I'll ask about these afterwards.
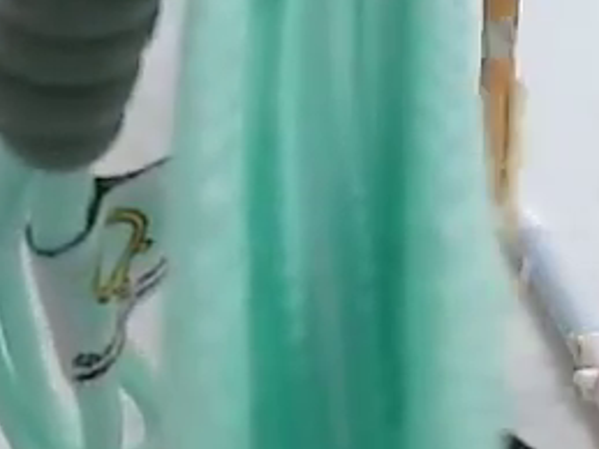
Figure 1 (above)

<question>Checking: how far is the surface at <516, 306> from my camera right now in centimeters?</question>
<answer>33.4 centimetres</answer>
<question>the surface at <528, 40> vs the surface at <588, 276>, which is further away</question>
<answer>The surface at <528, 40></answer>
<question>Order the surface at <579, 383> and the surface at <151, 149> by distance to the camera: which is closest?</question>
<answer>The surface at <579, 383></answer>
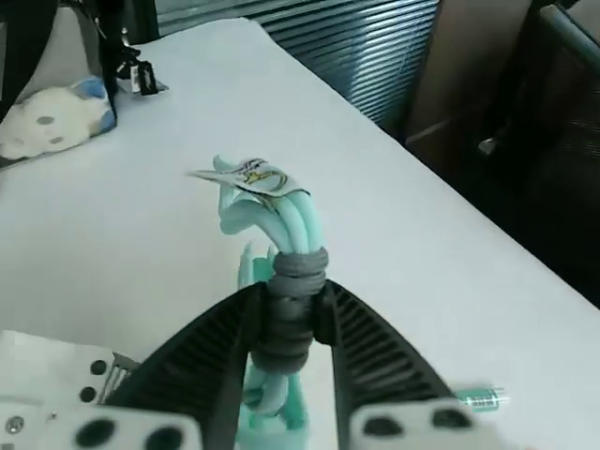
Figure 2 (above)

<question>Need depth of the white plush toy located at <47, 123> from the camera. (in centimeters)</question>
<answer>45.9 centimetres</answer>
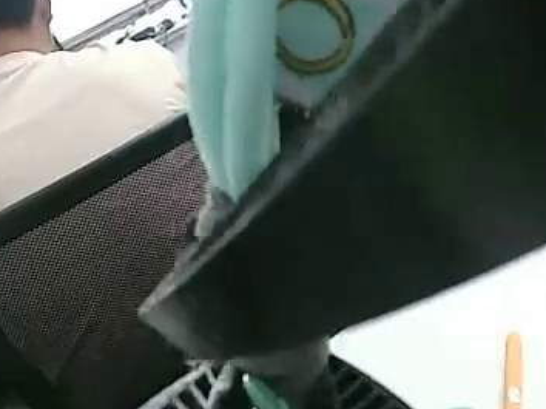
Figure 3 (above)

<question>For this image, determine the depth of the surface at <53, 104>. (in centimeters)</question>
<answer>94.1 centimetres</answer>
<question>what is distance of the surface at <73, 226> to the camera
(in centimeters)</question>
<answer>77.7 centimetres</answer>
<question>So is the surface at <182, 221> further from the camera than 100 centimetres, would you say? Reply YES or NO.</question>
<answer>NO</answer>
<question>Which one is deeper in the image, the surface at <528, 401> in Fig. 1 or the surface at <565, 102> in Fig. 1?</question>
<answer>The surface at <565, 102> in Fig. 1</answer>
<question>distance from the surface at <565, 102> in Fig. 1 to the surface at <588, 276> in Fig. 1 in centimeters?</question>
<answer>9.6 centimetres</answer>
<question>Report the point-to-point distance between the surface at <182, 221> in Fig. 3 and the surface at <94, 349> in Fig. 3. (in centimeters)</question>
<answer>18.2 centimetres</answer>
